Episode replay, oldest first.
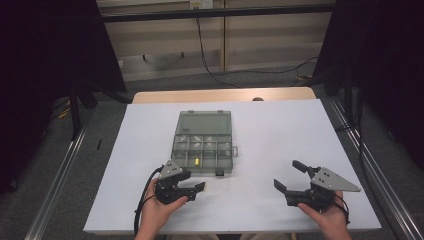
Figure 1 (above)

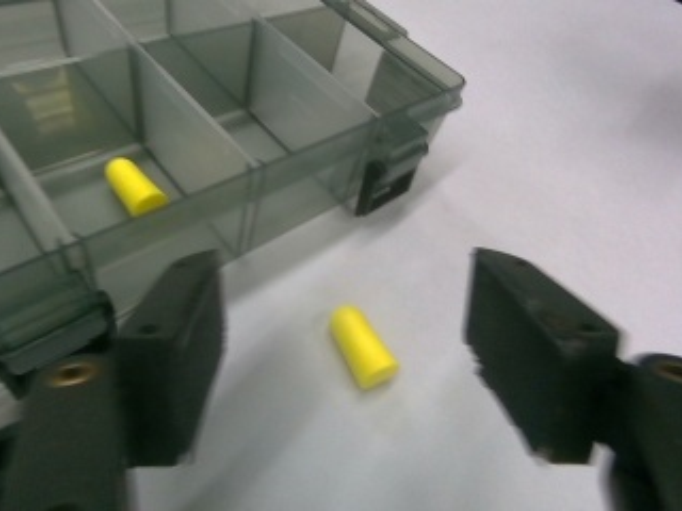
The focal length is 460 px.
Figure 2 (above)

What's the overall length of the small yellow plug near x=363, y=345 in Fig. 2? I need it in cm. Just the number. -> 2.5
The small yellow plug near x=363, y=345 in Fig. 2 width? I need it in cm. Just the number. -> 1.2
